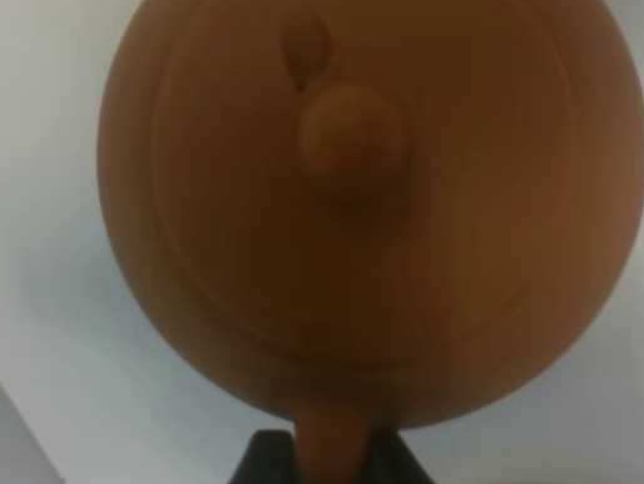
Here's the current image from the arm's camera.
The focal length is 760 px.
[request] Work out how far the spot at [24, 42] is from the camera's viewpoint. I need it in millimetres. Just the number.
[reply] 237
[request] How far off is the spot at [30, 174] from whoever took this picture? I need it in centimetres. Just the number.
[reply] 25.7
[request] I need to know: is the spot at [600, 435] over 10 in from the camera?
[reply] No.
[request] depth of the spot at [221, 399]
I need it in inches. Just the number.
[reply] 10.4
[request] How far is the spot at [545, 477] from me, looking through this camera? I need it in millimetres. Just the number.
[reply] 225
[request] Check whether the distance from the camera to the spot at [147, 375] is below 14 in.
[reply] Yes.
